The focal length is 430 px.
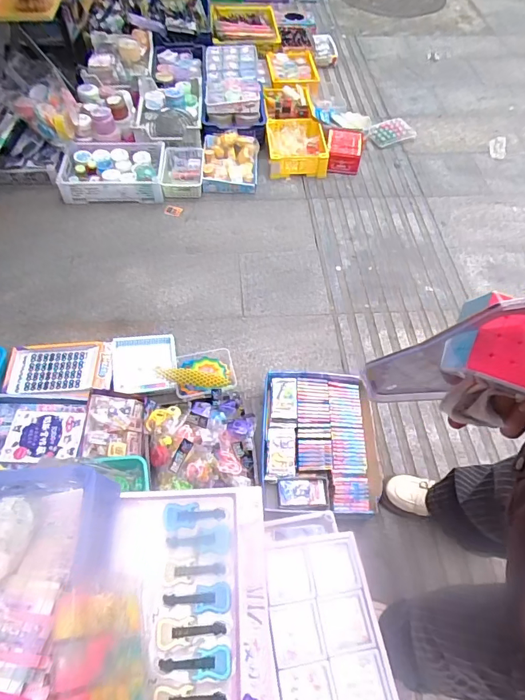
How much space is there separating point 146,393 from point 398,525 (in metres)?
0.747

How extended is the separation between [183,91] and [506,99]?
156.4 centimetres

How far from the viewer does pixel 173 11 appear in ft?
6.795

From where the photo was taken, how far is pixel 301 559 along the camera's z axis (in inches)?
31.56

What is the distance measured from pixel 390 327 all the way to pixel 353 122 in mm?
1060

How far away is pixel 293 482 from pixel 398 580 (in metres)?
0.331

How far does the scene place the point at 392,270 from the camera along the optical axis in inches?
60.71

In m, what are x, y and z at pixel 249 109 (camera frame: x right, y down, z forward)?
(-0.056, -0.995, 1.792)

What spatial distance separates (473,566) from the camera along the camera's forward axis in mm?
1026

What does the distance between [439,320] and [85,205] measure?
1.350m

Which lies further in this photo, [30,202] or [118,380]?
[30,202]

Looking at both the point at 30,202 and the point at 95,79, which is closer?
the point at 30,202

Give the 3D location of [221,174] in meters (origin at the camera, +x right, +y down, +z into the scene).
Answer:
(-0.169, -0.713, 1.761)

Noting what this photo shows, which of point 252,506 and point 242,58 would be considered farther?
point 242,58

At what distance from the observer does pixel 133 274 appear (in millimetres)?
1482

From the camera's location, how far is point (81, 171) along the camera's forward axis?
1.620m

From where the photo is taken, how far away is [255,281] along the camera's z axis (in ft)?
4.932

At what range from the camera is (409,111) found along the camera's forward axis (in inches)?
79.96

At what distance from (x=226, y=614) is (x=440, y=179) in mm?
1819

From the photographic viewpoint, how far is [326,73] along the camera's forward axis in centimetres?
215.6

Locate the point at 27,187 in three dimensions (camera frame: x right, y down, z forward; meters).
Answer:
(-0.892, -0.615, 1.642)

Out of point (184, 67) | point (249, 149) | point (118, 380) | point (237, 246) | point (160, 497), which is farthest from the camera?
point (184, 67)

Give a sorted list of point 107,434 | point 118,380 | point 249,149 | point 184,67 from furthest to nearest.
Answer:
point 184,67, point 249,149, point 118,380, point 107,434
